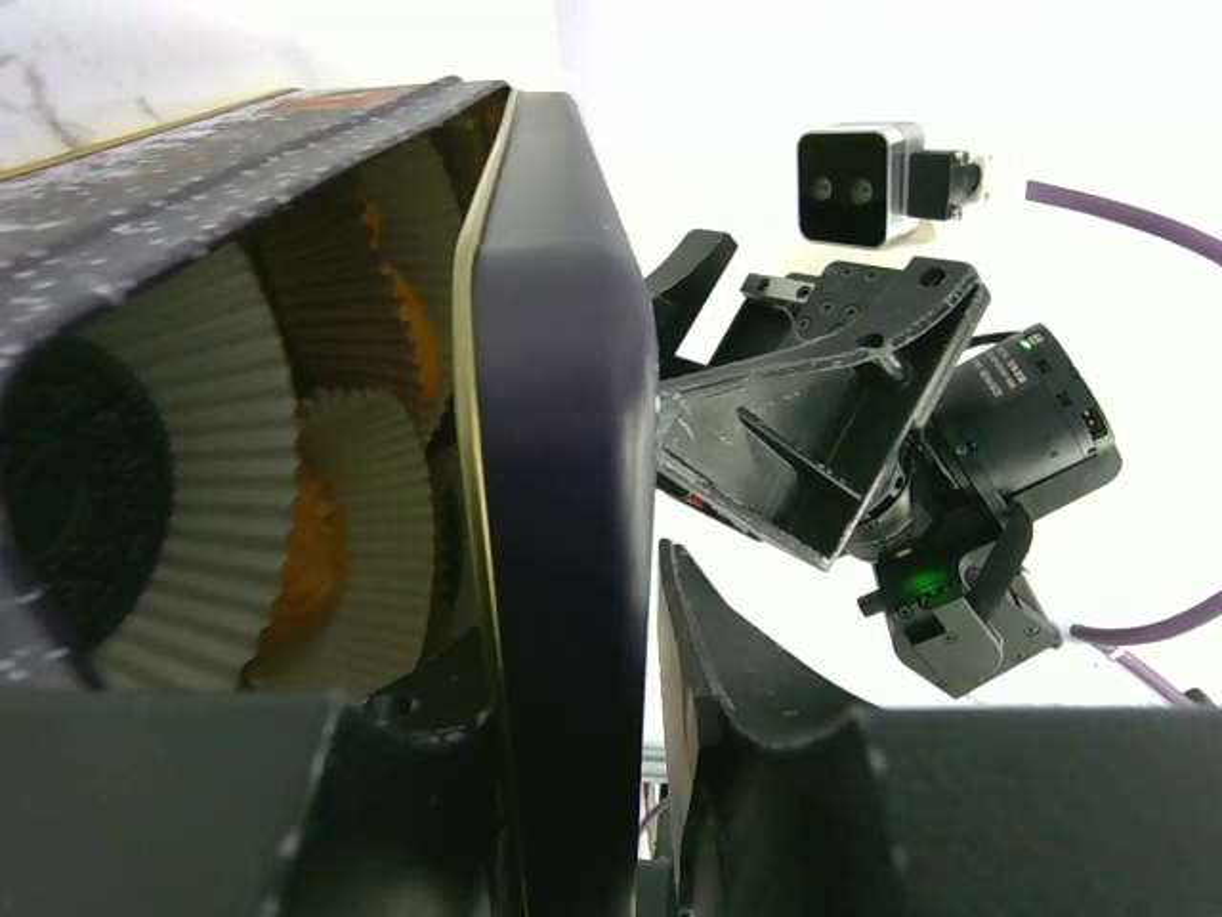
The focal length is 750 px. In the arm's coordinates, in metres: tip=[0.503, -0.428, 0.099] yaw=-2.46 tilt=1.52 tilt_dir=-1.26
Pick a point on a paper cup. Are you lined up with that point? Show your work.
Paper cup: at (358, 434)
Where the gripper would land if lowered straight down: (296, 566)
Error right in the image ≈ 0.003 m
Error up in the image ≈ 0.030 m
Image right, in the arm's axes = (cos(yaw), sin(yaw)) = (cos(-2.46), sin(-2.46)) = (-0.777, -0.630)
Image up, in the arm's axes = (-sin(yaw), cos(yaw)) = (0.630, -0.777)
Move = error right · image right + error up · image up = 0.003 · (-0.777, -0.630) + 0.030 · (0.630, -0.777) = (0.017, -0.025) m
New position = tip + move = (0.503, -0.428) + (0.017, -0.025) = (0.520, -0.453) m
Length of the move = √(0.017² + (-0.025)²) = 0.030 m
Lined up (within 0.02 m)? 0.030 ≥ 0.02, so no
